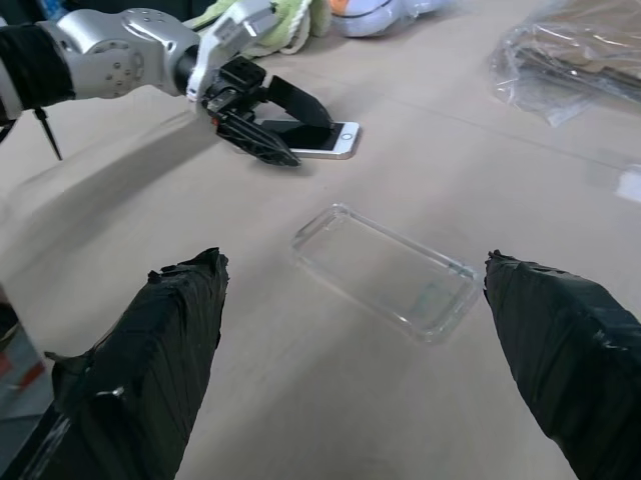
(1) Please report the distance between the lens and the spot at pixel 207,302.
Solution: 3.5 inches
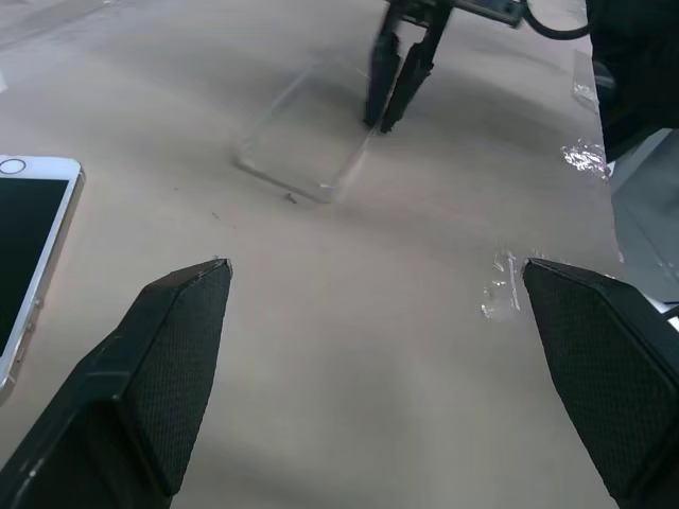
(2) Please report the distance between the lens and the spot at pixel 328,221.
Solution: 8.0 inches
